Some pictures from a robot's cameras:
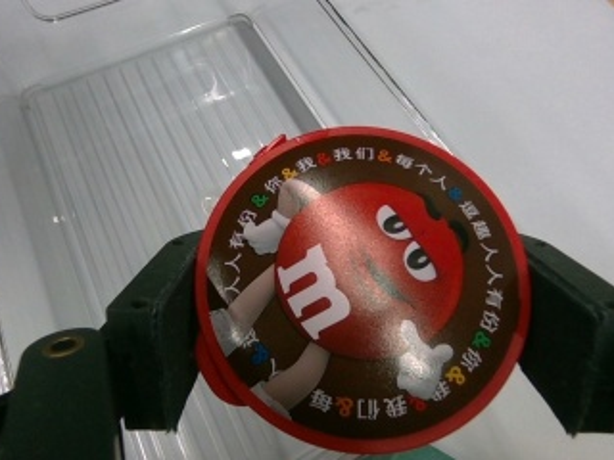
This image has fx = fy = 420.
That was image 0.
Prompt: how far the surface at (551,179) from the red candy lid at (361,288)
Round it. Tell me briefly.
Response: About 21 centimetres.

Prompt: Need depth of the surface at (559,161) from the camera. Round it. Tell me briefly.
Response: 24 centimetres, roughly.

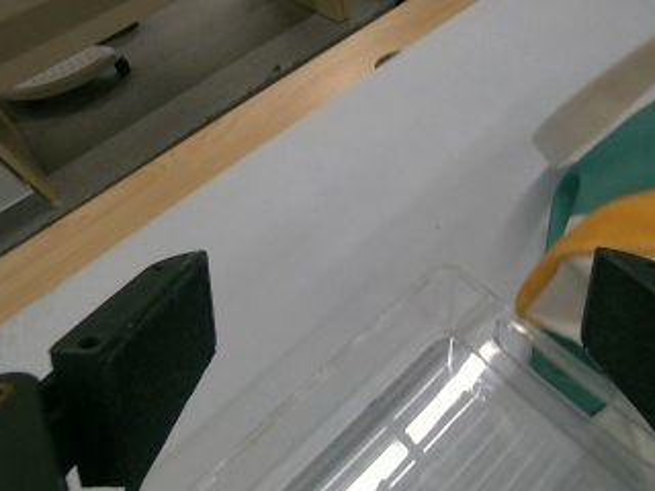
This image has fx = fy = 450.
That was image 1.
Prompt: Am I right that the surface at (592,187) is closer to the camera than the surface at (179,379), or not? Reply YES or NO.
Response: NO

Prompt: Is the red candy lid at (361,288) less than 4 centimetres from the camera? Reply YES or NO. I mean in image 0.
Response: NO

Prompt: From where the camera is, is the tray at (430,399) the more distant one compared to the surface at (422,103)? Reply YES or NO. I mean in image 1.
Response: NO

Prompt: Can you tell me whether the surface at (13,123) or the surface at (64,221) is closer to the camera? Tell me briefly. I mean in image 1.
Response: The surface at (64,221), it seems.

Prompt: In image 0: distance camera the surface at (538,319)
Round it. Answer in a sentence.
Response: It's 8 centimetres away.

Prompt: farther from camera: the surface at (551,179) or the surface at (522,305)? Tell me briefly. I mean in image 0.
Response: The surface at (551,179).

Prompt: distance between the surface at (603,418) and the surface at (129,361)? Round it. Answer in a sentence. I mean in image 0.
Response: It's about 8 centimetres.

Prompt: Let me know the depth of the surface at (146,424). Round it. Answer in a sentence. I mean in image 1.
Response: It's roughly 7 centimetres from the lens.

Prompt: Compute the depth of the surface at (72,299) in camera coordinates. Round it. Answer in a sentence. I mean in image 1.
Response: The camera is 35 centimetres from the surface at (72,299).

